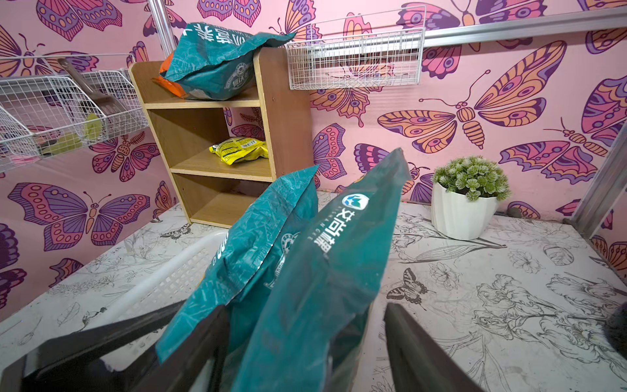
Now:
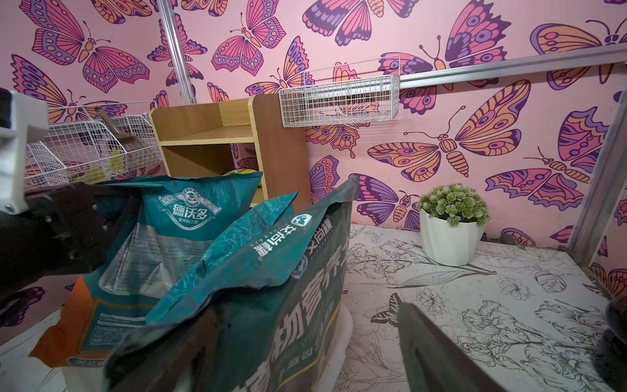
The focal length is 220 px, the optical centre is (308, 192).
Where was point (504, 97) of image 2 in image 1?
[534, 61]
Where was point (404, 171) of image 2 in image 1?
[415, 142]
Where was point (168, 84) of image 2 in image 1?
[145, 34]
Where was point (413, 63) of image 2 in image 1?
[438, 17]
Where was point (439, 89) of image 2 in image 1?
[464, 50]
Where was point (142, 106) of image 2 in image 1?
[117, 60]
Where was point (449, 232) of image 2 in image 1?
[465, 206]
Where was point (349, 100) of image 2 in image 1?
[362, 60]
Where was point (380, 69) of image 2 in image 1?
[399, 22]
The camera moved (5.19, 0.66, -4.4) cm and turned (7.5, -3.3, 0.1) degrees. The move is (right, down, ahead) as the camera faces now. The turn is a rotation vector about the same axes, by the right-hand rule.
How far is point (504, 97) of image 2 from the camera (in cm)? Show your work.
Same point in image 1: (534, 61)
Lens distortion: small, but non-square pixels can throw off triangulation
Depth by eye ≈ 51.7 cm
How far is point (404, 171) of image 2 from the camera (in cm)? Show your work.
Same point in image 1: (415, 142)
Lens distortion: small
Corrected for the turn = (415, 142) rotated by (-7.5, 3.3, -0.1) degrees = (429, 170)
Shift in x = 429 − 404 = 25 px
Pixels from centre = 429 − 308 = 121 px
Depth = (focal length × move right − pixels from centre × move ahead) / shift = (220 × 5.19 − 121 × (-4.4)) / 25 = (1141.8 − (-532.4)) / 25 = 1674.2 / 25 = 67.0 cm
